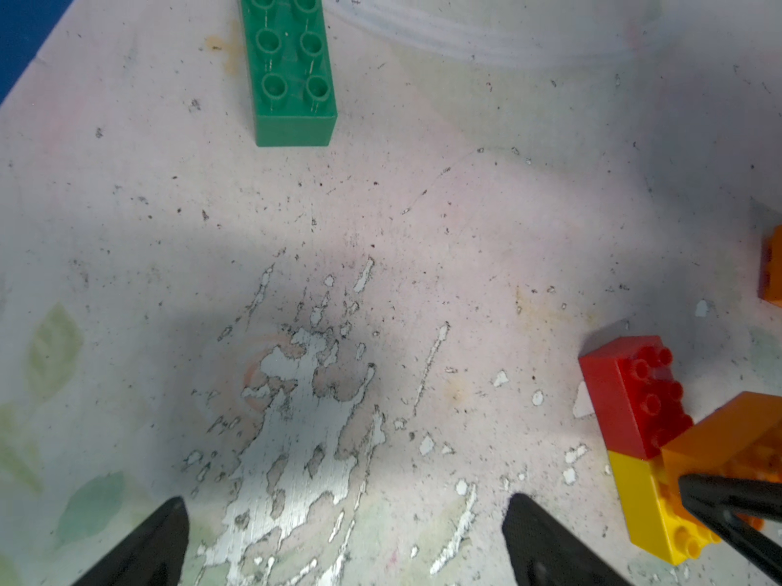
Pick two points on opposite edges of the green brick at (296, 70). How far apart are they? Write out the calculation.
Actual span ~ 3.1 cm
Endpoints: (250, 76), (330, 67)
Apparent span = sqrt((330 - 250)**2 + (76 - 67)**2) = 81 px
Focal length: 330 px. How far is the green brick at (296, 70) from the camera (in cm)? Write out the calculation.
Distance from the camera = focal length * actual span / apparent span = 330 * 3.1 / 81 = 12.6 cm
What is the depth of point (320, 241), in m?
0.144
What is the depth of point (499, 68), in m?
0.172
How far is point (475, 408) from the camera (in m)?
0.155
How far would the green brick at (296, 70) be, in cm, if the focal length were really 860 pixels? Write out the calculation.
Distance from the camera = focal length * actual span / apparent span = 860 * 3.1 / 81 = 32.9 cm
